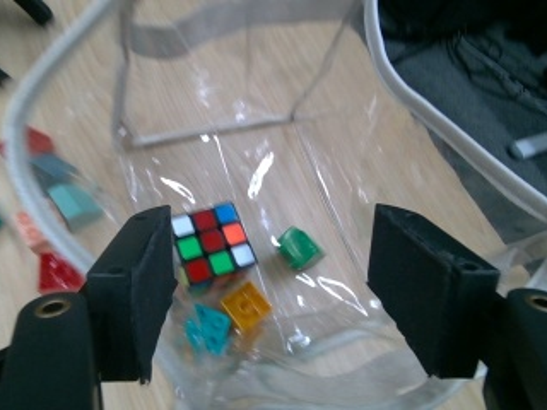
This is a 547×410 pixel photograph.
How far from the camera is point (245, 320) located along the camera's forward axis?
301 millimetres

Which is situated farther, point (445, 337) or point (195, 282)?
point (195, 282)

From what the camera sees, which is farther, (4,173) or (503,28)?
(503,28)

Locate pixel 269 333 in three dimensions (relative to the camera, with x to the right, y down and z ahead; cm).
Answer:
(-0.4, 11.2, 32.2)

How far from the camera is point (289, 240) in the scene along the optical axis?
1.094ft

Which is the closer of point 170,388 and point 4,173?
point 170,388

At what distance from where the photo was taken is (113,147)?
0.35 metres

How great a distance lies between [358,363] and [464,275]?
0.30 meters

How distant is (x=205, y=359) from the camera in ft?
0.97

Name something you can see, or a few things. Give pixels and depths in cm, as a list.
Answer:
- green brick [299, 248]: 32.9 cm
- orange brick [247, 304]: 30.6 cm
- colour cube [212, 245]: 28.2 cm
- teal brick [209, 328]: 29.0 cm

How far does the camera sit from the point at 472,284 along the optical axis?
70 millimetres

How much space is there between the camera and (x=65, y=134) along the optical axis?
0.34 meters

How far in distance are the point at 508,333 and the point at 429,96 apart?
165.9 cm

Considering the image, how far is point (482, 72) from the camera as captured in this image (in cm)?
171.3

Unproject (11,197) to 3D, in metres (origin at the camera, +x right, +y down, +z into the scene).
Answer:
(-0.229, -0.007, 0.304)

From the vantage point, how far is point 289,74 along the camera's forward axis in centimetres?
46.8

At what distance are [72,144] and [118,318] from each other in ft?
1.09

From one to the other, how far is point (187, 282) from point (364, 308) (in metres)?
0.18
